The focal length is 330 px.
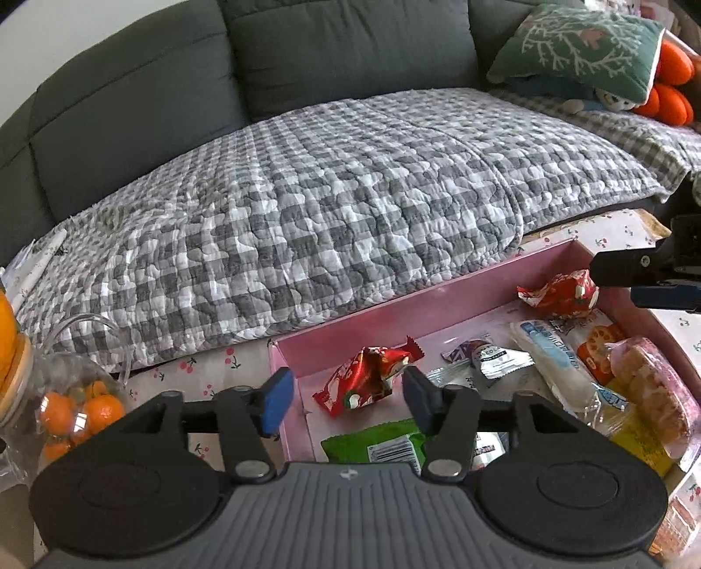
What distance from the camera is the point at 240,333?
0.241 m

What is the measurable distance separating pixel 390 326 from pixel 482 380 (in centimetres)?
7.1

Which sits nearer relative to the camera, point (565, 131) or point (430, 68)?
point (565, 131)

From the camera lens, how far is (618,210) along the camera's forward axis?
0.282 m

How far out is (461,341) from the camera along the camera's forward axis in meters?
0.224

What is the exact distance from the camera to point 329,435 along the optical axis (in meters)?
0.195

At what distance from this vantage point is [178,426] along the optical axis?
75 mm

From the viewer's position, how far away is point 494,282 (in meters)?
0.219

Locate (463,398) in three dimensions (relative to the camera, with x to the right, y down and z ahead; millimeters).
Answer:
(36, 31, 93)

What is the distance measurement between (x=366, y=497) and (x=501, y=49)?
2.871ft

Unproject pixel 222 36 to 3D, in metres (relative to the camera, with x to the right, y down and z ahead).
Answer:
(-0.281, -0.591, 0.519)

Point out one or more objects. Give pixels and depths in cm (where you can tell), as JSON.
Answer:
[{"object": "pink-wrapped cake", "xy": [653, 394]}, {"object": "red foil candy", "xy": [366, 379], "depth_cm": 18.5}, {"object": "white bun packet", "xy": [552, 359], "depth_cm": 16.4}, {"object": "checked quilt", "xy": [329, 210], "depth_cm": 26.6}, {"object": "pink box", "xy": [377, 313], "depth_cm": 20.7}, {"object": "green packet", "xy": [377, 444], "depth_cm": 14.5}]

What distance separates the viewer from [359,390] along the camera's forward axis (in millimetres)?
182

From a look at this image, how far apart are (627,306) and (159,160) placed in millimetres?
786

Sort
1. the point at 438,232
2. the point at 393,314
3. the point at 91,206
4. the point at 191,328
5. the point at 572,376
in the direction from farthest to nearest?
the point at 91,206
the point at 438,232
the point at 191,328
the point at 393,314
the point at 572,376

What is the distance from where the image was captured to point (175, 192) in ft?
1.287

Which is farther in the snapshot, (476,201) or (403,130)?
(403,130)

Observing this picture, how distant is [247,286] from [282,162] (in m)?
0.181
